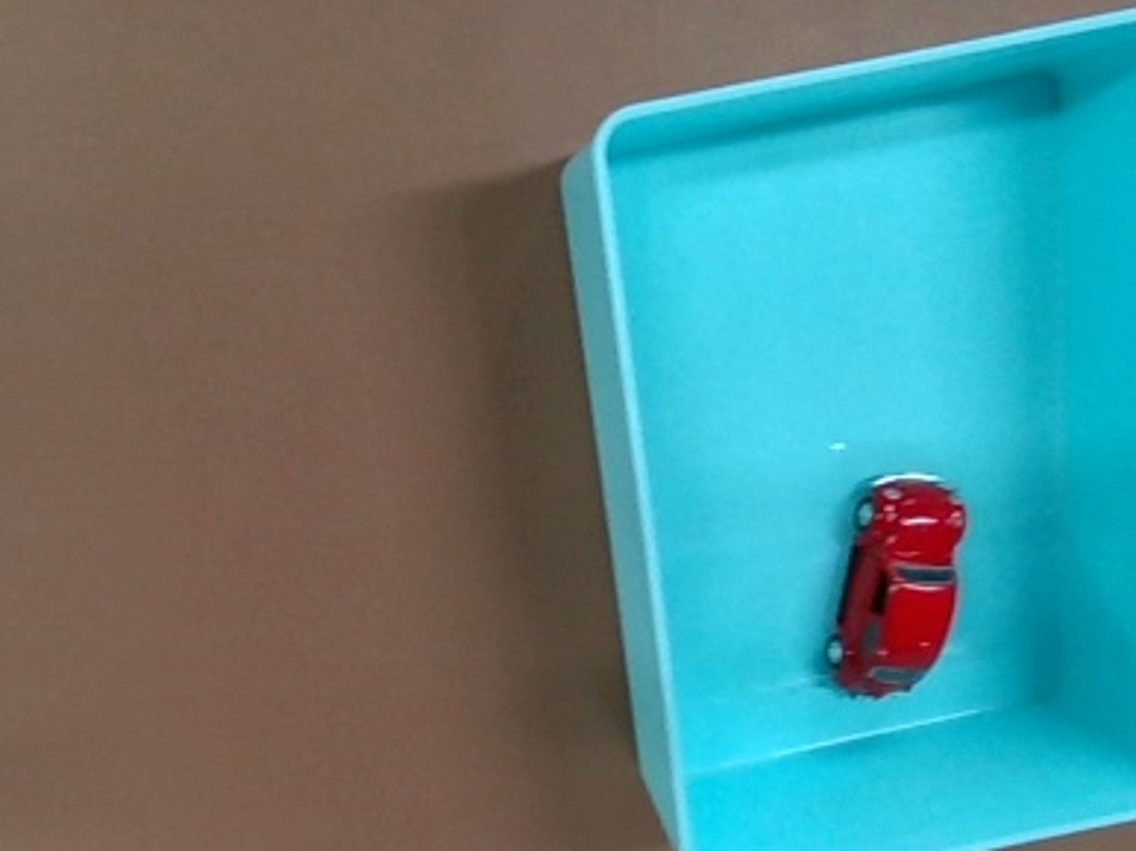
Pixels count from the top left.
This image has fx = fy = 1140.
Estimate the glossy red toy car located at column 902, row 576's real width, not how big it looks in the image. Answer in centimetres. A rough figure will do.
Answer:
roughly 5 cm
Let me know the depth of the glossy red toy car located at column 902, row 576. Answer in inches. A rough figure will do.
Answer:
I'd estimate 20 in.
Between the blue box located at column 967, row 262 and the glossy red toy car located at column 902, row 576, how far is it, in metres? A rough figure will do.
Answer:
About 0.14 m.
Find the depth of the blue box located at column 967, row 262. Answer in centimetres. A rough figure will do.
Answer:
The depth is 51 cm.
